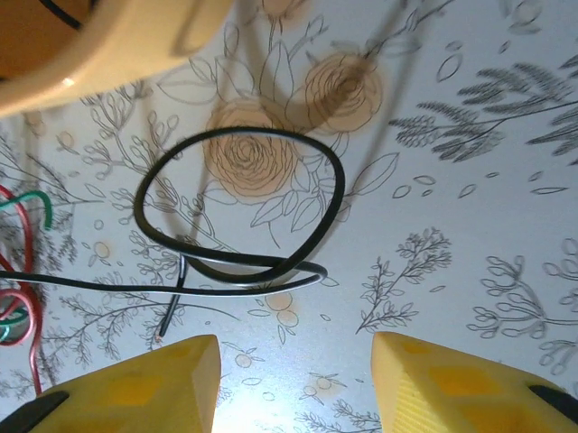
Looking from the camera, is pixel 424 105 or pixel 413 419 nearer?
pixel 413 419

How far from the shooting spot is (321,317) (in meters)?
0.151

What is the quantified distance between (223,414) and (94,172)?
0.461ft

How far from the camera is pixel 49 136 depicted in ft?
0.532

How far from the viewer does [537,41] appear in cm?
10.1

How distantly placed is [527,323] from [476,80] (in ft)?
0.289

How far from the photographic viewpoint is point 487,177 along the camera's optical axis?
116 millimetres

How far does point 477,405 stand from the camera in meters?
0.058

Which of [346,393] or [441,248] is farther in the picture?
[346,393]

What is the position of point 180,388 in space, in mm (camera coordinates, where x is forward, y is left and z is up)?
(65, 21, -32)

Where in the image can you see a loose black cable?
(245, 132)

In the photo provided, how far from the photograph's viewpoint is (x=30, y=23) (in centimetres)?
14.1

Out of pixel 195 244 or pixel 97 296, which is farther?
pixel 97 296

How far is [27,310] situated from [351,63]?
22.4 centimetres

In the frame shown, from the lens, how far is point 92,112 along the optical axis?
0.496ft

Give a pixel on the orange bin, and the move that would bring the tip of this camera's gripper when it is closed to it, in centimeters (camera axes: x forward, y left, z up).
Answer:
(100, 46), offset (-2.4, 3.9, 6.9)

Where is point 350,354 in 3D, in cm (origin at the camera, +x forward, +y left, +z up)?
(15.3, -2.6, -6.0)

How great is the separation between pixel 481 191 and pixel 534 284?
0.039 m

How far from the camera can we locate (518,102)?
10.7cm
